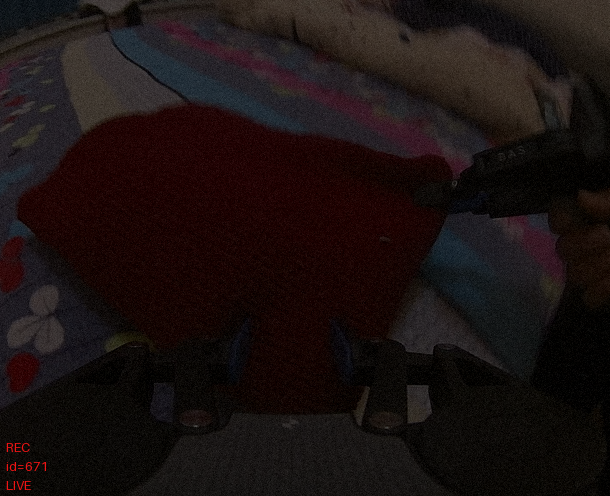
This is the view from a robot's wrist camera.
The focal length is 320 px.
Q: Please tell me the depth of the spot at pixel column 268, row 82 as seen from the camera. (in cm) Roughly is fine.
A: The camera is 61 cm from the spot at pixel column 268, row 82.
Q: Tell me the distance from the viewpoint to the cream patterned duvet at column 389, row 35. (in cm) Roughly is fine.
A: Looks like 74 cm.
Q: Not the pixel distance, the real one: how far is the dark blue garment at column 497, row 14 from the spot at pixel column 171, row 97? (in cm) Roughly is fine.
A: That's roughly 128 cm.
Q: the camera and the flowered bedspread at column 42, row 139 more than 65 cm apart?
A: No.
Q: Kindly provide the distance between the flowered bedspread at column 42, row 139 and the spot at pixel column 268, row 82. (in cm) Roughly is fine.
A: ~46 cm
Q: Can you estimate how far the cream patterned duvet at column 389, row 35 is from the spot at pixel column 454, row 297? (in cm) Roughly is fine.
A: It comes to 79 cm.
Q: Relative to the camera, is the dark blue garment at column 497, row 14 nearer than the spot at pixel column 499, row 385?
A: No.
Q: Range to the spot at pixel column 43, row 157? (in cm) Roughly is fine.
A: It's about 33 cm away.
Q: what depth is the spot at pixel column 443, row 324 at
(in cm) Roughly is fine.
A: It's about 27 cm away.
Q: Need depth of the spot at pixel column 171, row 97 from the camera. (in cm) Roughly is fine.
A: It's about 50 cm away.
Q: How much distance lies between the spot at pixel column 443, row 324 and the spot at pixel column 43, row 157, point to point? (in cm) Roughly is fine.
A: Around 54 cm, point to point.
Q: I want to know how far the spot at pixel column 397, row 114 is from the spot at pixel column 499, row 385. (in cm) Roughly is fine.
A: I get 63 cm.
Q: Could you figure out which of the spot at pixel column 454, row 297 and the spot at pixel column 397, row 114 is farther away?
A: The spot at pixel column 397, row 114 is farther.
